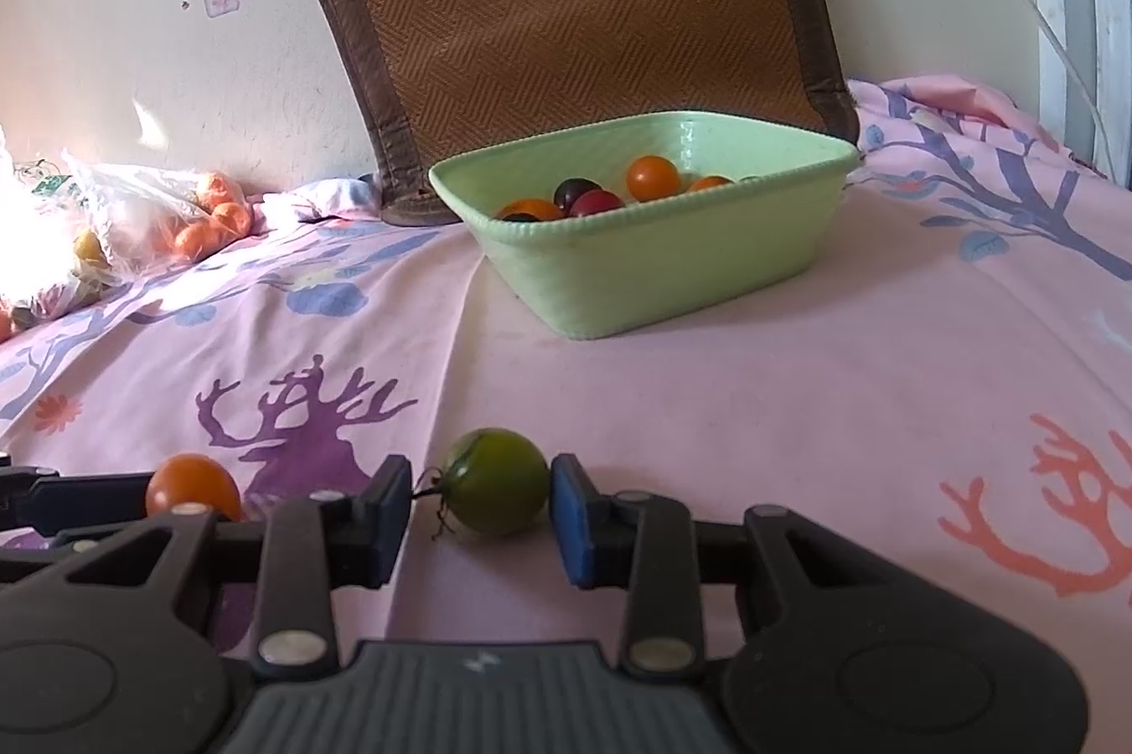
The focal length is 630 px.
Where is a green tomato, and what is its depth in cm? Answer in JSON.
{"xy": [493, 482], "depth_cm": 13.5}
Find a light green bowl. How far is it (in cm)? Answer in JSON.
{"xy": [605, 274], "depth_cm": 21.3}
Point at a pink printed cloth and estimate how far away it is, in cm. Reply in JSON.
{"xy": [949, 391], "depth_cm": 15.6}
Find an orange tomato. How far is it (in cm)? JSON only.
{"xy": [186, 478], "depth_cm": 16.0}
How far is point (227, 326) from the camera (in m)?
0.327
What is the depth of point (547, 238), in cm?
19.9
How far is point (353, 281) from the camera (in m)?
0.344
